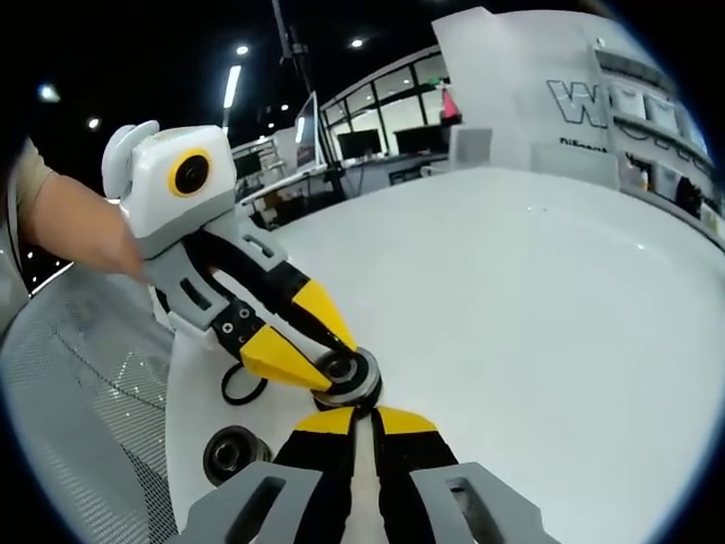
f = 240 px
Which is nearer to the camera, would you say: the spot at pixel (262,306) or the wheel located at (346,377)?
A: the spot at pixel (262,306)
B: the wheel located at (346,377)

B

Would you say the spot at pixel (365,379) lies more than 0.3 meters from where the camera is?
A: Yes
B: No

B

Need the closer of the spot at pixel (409,447) and the spot at pixel (193,373) to the camera.
A: the spot at pixel (193,373)
B: the spot at pixel (409,447)

B

How much distance separates the camera from the spot at pixel (334,340)?
A: 0.136 meters
B: 0.205 meters
C: 0.310 meters
D: 0.468 meters

A

For the spot at pixel (493,122) and the spot at pixel (178,339), which is farther from the camera?
A: the spot at pixel (178,339)
B: the spot at pixel (493,122)

B

Distance between the wheel located at (346,377) and the spot at pixel (178,339) please
A: 0.535 meters
B: 1.141 meters
C: 0.118 meters
D: 0.251 meters

D

